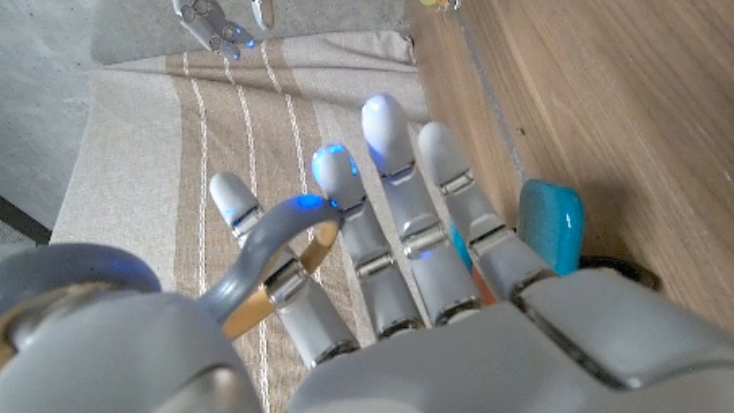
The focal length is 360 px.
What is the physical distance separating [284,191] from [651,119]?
62.4 centimetres

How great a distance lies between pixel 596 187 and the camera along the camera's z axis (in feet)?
1.123

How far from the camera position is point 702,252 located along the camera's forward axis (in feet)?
0.809

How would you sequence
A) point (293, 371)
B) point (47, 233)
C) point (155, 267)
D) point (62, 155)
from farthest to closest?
1. point (47, 233)
2. point (62, 155)
3. point (155, 267)
4. point (293, 371)

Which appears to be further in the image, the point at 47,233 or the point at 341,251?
the point at 47,233

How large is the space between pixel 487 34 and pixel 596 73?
0.239 m

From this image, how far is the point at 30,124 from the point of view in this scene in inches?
44.37

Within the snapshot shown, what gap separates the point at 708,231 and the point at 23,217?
6.650 feet

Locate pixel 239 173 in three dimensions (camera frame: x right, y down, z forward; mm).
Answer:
(-284, -65, 797)

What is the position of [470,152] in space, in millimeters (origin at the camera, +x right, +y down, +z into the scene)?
(177, -84, 643)

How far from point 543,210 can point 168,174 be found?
2.534 ft

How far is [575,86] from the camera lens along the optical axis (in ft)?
1.196

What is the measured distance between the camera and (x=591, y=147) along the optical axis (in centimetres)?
34.6

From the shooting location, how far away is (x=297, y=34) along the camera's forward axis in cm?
101.6

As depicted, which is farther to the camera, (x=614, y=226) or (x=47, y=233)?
(x=47, y=233)

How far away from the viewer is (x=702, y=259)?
247 mm

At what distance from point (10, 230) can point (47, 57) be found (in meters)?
0.815

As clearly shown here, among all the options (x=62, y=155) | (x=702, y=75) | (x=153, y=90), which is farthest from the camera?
(x=62, y=155)

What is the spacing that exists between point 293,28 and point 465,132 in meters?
0.599

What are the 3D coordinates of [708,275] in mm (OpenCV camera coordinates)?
(223, 43, 243)

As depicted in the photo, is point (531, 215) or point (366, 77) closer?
point (531, 215)

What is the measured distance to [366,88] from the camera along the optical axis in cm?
94.4

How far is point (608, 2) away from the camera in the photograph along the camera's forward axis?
321mm
